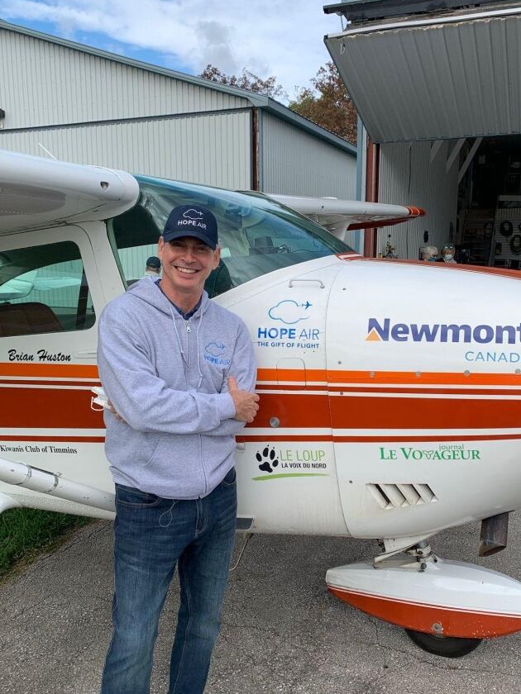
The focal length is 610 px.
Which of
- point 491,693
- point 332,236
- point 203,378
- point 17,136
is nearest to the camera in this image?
point 203,378

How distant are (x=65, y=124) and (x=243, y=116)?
13.9 ft

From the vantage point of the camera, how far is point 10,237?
270cm

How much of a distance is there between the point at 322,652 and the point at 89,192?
220 centimetres

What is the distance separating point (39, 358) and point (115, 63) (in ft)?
37.8

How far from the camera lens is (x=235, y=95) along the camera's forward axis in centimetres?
1111

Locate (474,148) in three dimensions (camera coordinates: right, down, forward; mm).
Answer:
(5146, -4771, 14872)

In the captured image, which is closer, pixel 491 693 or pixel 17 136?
pixel 491 693

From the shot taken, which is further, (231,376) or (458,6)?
(458,6)

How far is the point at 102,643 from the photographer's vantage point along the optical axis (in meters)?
2.82

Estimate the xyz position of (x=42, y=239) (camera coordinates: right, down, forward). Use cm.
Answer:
(-92, -45, 263)

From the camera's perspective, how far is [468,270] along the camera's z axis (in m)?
2.34

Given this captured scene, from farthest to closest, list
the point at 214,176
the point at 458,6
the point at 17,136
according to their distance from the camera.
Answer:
the point at 17,136 → the point at 214,176 → the point at 458,6

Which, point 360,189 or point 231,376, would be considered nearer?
point 231,376

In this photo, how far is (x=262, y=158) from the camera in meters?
11.3

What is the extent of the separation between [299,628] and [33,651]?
1255mm

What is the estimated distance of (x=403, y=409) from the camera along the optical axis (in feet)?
7.01

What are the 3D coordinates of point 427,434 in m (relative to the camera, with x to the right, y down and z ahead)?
(0.59, 0.31, 2.14)

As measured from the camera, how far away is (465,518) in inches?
89.7

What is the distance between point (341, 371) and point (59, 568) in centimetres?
241

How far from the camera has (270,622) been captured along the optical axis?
2.97m

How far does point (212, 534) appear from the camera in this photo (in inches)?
78.4

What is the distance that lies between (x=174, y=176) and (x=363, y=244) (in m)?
4.40
